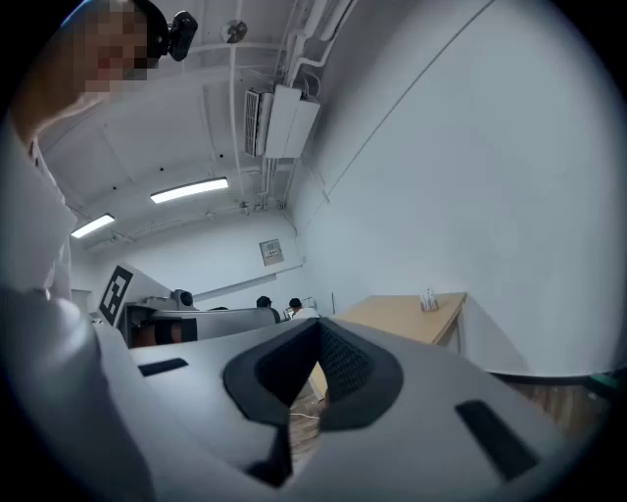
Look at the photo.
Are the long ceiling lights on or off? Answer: The long ceiling lights are on.
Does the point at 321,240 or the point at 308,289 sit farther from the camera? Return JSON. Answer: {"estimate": "point at 308,289"}
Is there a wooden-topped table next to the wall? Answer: Yes, a table with a light wood top stands by the wall on the right.
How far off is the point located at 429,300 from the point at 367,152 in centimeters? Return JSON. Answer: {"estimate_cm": 127}
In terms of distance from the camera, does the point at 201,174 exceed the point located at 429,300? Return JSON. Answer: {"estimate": true}
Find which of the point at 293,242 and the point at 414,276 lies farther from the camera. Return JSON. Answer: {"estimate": "point at 293,242"}
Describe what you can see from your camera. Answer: You see a white-walled room through a fisheye view, with your grey and black gripper in front, a person close by on the left, a light wood table by the right wall, and other people in the background.
